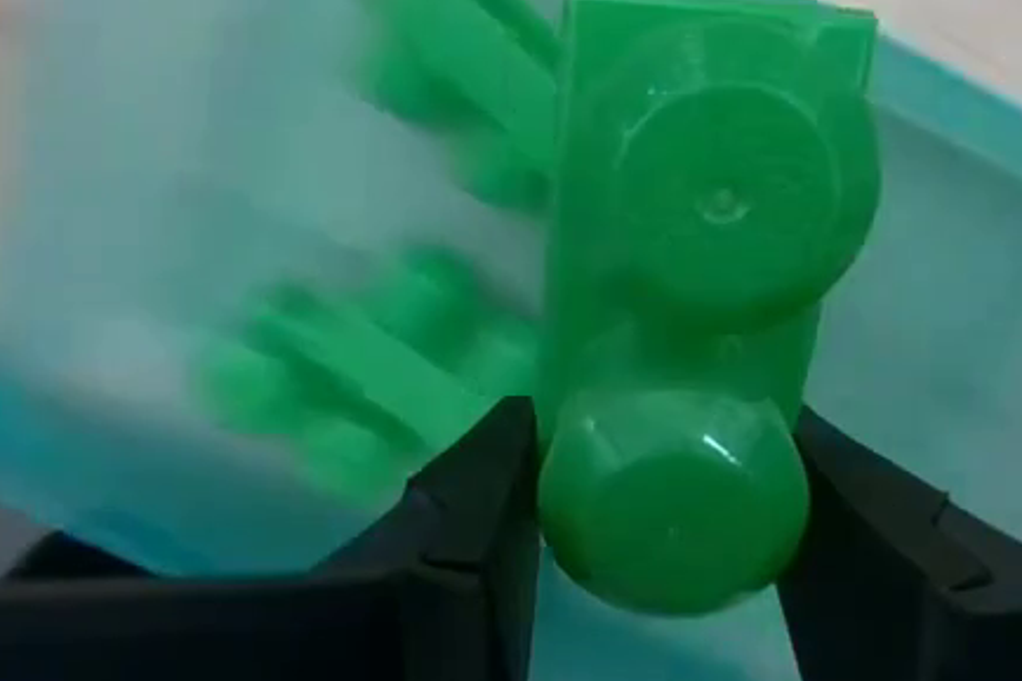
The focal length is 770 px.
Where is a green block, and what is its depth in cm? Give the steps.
Position in the image: (719, 154)
Opposite edges: (686, 614), (728, 3)
Span in pixels = √((728 - 686)² + (614 - 3)²) = 612 px
Physical span ≈ 6.0 cm
Depth = focal length × physical span / span in pixels = 770 × 6.0 / 612 = 7.5 cm
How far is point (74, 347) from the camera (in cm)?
26.0
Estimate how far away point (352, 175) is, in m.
0.223
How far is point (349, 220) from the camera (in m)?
0.228
